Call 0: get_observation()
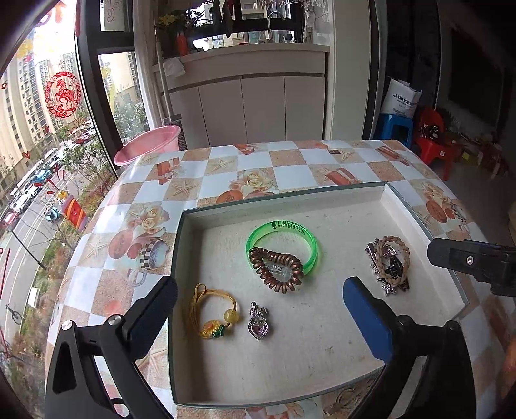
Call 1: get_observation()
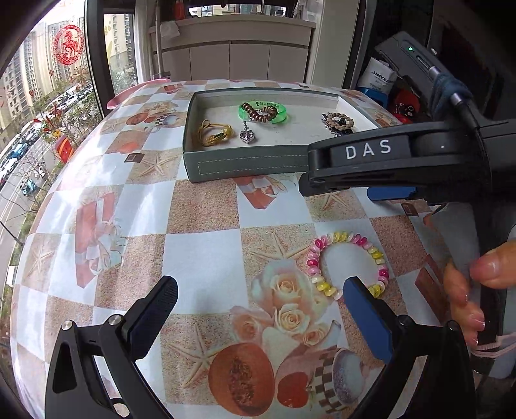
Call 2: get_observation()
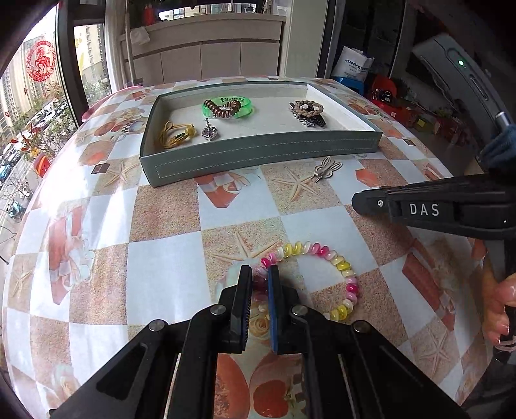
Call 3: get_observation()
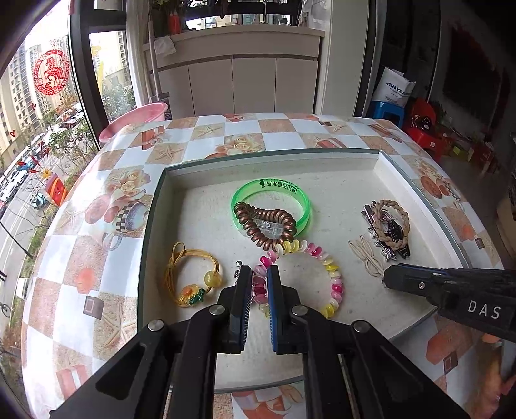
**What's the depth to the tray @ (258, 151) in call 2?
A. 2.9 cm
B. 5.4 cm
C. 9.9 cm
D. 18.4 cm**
D. 18.4 cm

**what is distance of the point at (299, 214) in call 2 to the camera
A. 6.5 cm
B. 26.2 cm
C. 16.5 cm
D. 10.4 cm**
C. 16.5 cm

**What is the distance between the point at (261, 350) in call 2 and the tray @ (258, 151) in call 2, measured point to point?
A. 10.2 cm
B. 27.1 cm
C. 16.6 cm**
C. 16.6 cm

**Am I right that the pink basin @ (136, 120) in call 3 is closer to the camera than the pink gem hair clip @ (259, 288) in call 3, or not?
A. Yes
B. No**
B. No

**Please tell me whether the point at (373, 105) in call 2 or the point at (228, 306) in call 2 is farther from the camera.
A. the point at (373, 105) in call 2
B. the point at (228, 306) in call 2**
A. the point at (373, 105) in call 2

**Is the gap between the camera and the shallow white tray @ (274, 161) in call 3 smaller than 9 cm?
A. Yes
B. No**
B. No

